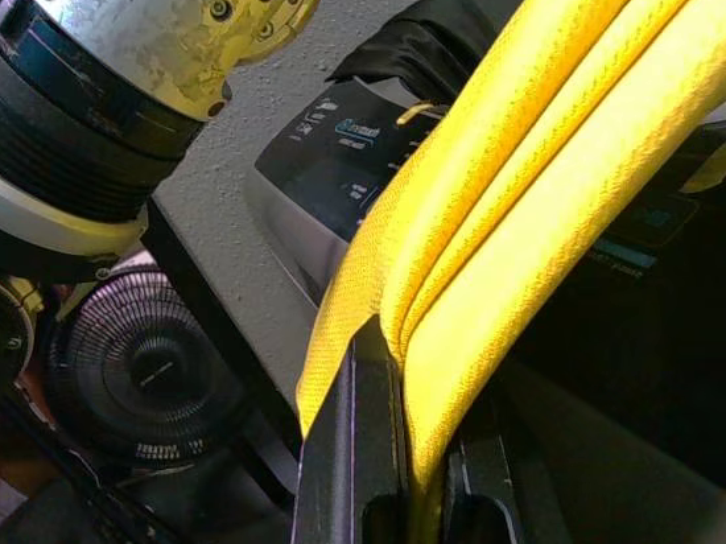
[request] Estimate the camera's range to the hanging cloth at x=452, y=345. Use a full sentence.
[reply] The scene depth at the hanging cloth at x=452, y=345 is 7.2cm.
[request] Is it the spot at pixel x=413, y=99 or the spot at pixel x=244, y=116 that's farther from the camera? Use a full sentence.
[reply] Of the spot at pixel x=413, y=99 and the spot at pixel x=244, y=116, the camera is farther from the spot at pixel x=244, y=116.
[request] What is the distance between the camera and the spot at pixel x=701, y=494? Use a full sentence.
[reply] The range from the camera to the spot at pixel x=701, y=494 is 10.1cm.
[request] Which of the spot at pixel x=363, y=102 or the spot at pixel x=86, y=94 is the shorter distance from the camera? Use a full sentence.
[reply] The nearer to the camera, of the spot at pixel x=363, y=102 and the spot at pixel x=86, y=94, is the spot at pixel x=86, y=94.
